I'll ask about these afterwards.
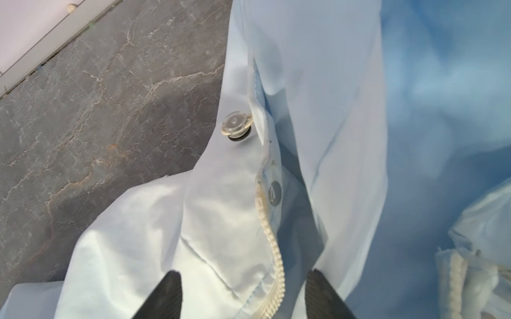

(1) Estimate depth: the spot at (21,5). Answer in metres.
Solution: It's about 0.212 m away.
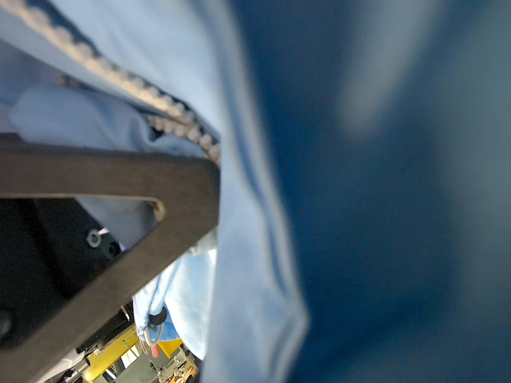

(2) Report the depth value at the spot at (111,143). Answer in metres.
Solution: 0.063 m, roughly.
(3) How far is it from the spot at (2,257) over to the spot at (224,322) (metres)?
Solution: Around 0.063 m.
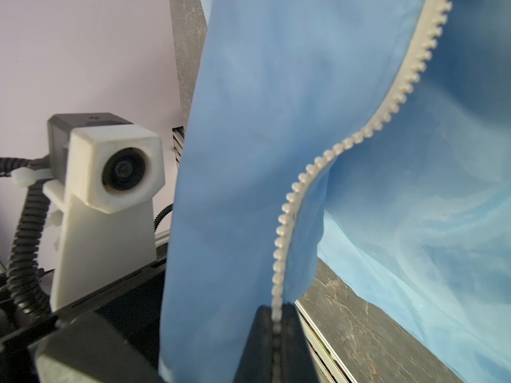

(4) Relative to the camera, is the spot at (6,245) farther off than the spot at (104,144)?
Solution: Yes
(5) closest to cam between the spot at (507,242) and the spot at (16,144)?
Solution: The spot at (507,242) is closest.
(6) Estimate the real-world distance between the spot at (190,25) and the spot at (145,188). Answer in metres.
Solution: Roughly 0.343 m in a straight line.
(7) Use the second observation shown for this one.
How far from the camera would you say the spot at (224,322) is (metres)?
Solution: Roughly 0.067 m.
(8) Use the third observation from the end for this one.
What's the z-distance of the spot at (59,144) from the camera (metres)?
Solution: Roughly 0.268 m from the viewpoint.
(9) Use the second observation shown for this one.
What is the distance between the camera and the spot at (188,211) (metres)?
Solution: Approximately 0.072 m.
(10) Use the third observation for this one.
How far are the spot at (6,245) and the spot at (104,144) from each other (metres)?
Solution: Straight line: 0.646 m.
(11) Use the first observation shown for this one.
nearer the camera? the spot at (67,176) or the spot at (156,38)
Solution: That's the spot at (156,38).
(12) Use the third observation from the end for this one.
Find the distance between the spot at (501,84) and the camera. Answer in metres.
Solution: That's 0.131 m.
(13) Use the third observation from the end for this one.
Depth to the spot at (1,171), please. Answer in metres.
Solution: Its depth is about 0.315 m.
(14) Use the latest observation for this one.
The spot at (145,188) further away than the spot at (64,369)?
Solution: Yes
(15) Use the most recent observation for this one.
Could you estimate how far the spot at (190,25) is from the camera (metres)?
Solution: Maybe 0.383 m.
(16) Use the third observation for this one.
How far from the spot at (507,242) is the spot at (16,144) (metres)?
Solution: Estimated: 0.653 m.
